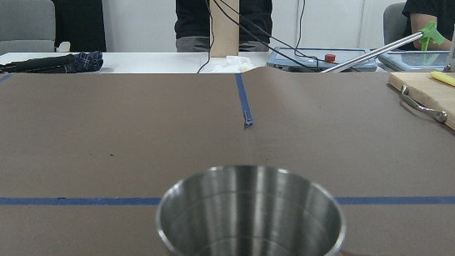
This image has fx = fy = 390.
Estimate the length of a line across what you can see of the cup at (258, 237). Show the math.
Actual span ≈ 4.5 cm
Endpoints: (160, 237), (343, 237)
Span in the image = 343 - 160 = 183 px
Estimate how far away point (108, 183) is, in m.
0.343
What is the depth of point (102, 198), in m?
0.319
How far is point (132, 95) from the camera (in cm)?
57.6
